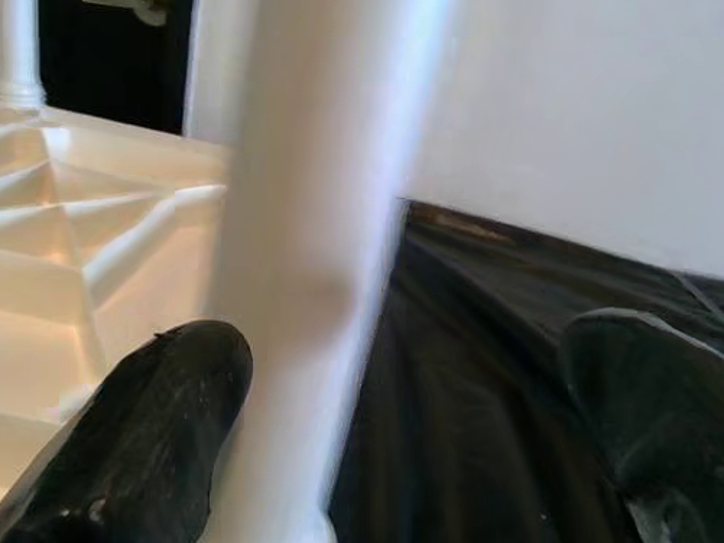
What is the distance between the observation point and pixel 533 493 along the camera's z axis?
249mm

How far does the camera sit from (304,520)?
0.147m

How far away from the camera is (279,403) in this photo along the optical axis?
0.130m

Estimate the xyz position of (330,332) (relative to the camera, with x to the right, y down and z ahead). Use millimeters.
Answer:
(-7, 14, 130)

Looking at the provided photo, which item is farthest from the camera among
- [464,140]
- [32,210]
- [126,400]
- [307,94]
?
[464,140]

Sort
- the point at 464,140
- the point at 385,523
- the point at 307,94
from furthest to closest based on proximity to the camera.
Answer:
the point at 464,140, the point at 385,523, the point at 307,94

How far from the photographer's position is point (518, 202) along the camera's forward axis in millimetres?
711

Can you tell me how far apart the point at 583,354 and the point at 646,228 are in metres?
0.713

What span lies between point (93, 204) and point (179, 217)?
63 mm

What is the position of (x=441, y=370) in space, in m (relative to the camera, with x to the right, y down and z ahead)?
(0.046, 0.057, 0.336)

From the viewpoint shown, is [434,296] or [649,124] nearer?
[434,296]

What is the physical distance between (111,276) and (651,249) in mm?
645

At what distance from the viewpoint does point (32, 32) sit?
0.574 meters

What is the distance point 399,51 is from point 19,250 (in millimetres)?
306

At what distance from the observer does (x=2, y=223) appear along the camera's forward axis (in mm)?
350

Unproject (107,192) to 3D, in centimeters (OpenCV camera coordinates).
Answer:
(-19.1, -5.9, 43.8)

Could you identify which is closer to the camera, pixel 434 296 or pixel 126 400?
pixel 126 400

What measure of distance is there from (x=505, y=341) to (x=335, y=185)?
0.289m

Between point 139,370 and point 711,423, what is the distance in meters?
0.068

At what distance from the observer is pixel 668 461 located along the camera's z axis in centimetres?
7.1

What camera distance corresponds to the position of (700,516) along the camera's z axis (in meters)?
0.066

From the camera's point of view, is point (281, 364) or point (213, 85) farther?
point (213, 85)

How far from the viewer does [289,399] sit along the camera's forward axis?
131mm
